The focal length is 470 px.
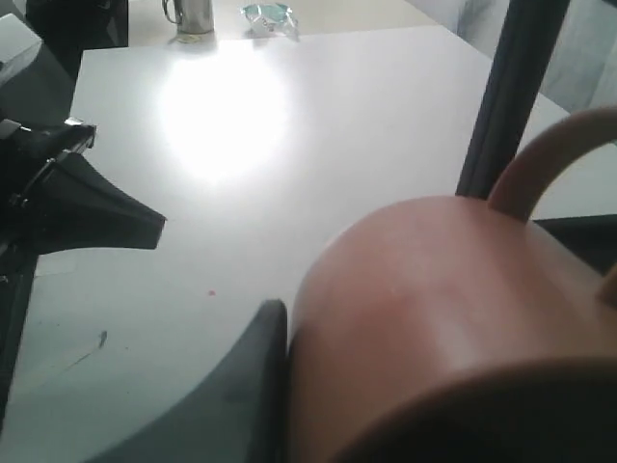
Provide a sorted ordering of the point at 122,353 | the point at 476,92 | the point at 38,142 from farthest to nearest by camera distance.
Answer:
the point at 476,92, the point at 122,353, the point at 38,142

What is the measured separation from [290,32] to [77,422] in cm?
80.2

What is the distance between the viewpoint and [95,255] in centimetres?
47.9

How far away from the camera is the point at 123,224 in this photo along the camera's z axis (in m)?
0.293

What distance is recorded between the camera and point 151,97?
2.492 ft

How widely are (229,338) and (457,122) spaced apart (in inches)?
17.78

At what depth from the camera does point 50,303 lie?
0.431 m

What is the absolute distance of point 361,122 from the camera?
677 mm

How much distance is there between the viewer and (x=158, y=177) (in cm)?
58.4

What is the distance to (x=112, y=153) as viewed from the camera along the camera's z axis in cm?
63.0

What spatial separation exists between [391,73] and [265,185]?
0.360 metres

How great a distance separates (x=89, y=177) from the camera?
11.37 inches

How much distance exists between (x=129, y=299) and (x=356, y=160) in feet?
1.033

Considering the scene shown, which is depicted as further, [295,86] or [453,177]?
[295,86]

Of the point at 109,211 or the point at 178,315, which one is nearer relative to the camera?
the point at 109,211

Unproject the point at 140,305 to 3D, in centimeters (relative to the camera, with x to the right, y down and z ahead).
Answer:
(-15.0, 8.5, 42.9)

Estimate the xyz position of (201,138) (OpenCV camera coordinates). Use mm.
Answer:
(-145, -100, 657)

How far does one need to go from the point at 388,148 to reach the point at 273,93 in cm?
23.6

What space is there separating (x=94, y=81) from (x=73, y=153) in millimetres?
591

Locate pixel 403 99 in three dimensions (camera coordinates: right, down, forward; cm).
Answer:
(14.7, -16.9, 72.6)

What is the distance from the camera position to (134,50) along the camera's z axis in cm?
91.0

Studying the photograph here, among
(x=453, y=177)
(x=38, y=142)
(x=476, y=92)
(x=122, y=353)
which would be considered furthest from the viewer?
(x=476, y=92)

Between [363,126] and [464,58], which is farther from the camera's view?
[464,58]
